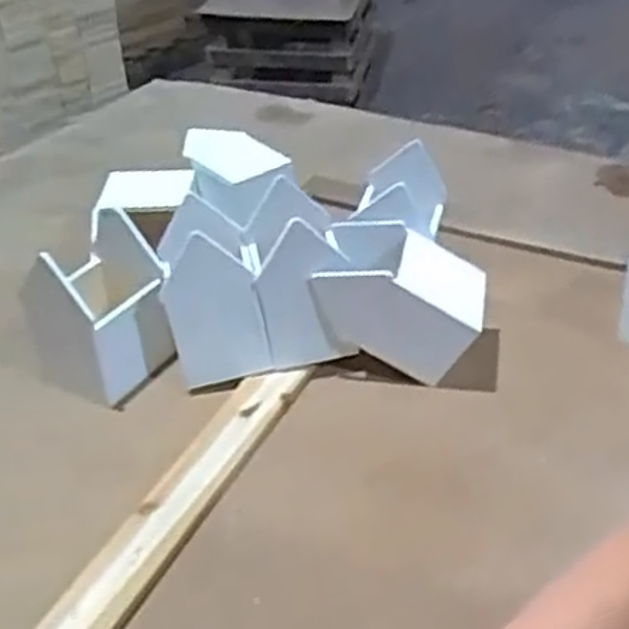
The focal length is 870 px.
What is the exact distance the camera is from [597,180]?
3.726 ft

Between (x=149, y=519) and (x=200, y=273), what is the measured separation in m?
0.206

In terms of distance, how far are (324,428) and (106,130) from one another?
0.705 m

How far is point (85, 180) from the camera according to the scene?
115.5 centimetres

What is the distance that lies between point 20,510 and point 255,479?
17.8 centimetres

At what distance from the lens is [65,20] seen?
1.305 metres

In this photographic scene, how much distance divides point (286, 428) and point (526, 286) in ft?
1.050

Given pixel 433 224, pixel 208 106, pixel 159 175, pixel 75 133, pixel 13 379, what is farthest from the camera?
pixel 208 106

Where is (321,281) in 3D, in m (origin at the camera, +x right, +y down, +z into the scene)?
(0.007, -0.028, 0.742)

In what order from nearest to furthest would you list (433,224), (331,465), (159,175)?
(331,465) → (433,224) → (159,175)

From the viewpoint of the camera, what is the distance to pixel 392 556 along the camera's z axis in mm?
672

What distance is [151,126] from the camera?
1.299 metres

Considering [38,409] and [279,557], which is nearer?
[279,557]

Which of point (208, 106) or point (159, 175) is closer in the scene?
point (159, 175)

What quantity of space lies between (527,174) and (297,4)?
5.925 feet

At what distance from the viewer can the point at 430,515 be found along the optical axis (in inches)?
27.76

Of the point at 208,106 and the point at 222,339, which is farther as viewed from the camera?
the point at 208,106

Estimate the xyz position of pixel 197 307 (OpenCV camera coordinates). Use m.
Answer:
(-0.101, -0.006, 0.761)

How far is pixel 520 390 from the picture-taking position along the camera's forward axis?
0.805 metres

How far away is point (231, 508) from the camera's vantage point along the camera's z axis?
27.45 inches

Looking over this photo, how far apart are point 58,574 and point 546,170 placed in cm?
80.8

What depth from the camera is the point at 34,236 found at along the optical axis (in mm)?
1093

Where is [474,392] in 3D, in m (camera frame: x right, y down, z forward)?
(0.150, 0.072, 0.803)
